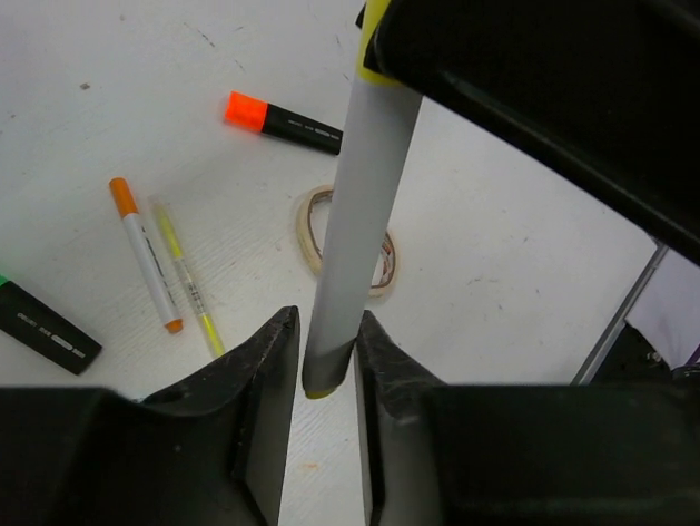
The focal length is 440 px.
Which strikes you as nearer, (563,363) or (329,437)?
(329,437)

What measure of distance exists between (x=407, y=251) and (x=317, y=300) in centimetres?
29.5

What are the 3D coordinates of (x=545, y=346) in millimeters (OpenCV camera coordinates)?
(193, 82, 432)

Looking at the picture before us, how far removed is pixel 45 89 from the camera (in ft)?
1.076

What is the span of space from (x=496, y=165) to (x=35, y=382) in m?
0.449

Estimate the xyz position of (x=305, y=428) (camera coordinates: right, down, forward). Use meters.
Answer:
(-0.034, 0.127, 0.334)

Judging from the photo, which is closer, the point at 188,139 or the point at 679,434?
the point at 679,434

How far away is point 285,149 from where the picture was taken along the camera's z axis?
0.386m

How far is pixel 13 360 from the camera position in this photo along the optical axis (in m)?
0.279

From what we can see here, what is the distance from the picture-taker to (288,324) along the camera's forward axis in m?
0.126

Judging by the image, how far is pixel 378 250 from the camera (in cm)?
10.6

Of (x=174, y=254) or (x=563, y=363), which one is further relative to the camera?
(x=563, y=363)

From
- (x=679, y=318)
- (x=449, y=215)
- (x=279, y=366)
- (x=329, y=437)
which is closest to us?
(x=279, y=366)

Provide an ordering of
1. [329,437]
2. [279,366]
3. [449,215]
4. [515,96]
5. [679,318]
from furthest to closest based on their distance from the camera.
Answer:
[679,318] > [449,215] > [329,437] > [279,366] > [515,96]

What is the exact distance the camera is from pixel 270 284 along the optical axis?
1.156ft

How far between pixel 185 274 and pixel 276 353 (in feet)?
0.810

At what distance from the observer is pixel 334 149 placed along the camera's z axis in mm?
395

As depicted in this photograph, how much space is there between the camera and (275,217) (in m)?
0.368

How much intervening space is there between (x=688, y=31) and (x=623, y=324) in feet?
1.623

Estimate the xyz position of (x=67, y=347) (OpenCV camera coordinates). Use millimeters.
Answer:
(-187, 55, 281)

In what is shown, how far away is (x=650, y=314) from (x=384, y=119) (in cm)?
53.9

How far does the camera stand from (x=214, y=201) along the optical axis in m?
0.353
